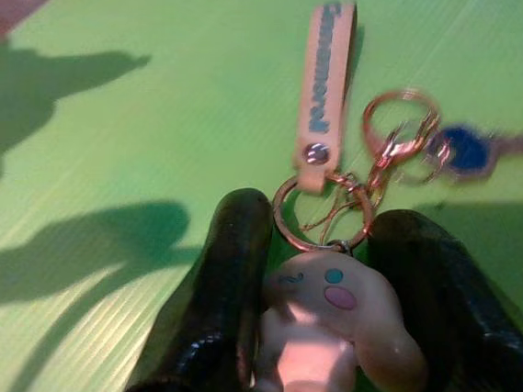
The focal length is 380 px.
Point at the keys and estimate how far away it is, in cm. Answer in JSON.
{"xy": [404, 143], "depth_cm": 11.2}
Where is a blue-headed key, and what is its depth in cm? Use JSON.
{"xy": [469, 149], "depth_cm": 10.5}
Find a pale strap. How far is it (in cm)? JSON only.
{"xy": [324, 76], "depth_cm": 11.3}
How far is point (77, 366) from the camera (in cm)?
10.5
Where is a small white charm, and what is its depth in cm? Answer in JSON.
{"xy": [335, 328], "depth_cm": 7.5}
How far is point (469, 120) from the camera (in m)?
0.114
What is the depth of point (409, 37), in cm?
12.7
